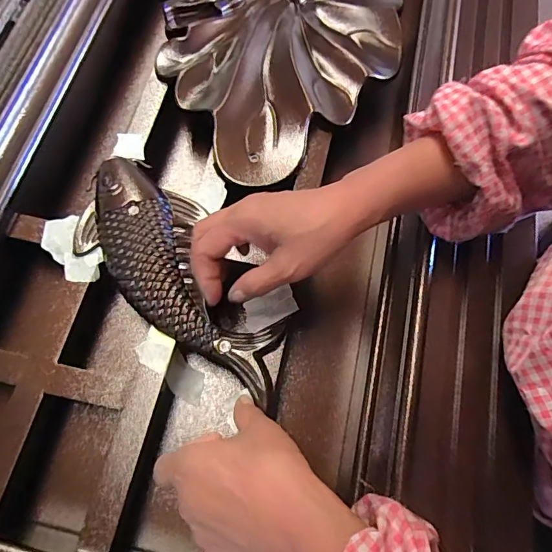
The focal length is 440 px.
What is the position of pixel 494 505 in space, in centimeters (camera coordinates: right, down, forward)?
(16.0, 16.8, 32.1)

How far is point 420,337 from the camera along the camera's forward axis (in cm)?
34.7

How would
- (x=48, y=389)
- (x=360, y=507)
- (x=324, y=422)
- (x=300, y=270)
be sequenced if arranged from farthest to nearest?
1. (x=324, y=422)
2. (x=48, y=389)
3. (x=300, y=270)
4. (x=360, y=507)

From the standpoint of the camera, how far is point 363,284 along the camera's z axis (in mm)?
444

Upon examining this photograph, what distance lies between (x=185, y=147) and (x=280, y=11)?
0.640 ft

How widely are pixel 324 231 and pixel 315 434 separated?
199 mm

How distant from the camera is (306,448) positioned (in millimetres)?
395

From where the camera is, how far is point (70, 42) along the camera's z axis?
1.517 ft

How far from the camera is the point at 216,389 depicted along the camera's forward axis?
40.6 centimetres

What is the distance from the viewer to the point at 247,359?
14.44 inches

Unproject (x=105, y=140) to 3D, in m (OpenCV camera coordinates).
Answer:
(-0.193, -0.153, 0.496)

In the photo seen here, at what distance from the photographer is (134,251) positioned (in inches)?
15.32

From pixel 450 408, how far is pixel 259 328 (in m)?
0.170

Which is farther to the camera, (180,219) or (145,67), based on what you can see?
(145,67)

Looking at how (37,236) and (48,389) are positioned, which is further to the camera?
(37,236)

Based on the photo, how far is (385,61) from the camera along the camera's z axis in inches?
19.07

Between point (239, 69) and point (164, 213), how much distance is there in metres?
0.185

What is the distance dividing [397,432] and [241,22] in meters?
0.459

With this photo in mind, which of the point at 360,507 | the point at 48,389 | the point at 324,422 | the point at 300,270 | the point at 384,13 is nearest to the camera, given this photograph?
the point at 360,507

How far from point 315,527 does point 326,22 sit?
50.4 centimetres

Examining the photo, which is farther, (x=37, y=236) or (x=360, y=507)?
(x=37, y=236)

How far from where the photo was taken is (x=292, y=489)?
242 mm

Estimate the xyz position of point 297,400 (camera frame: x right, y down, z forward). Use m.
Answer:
(0.020, 0.116, 0.408)
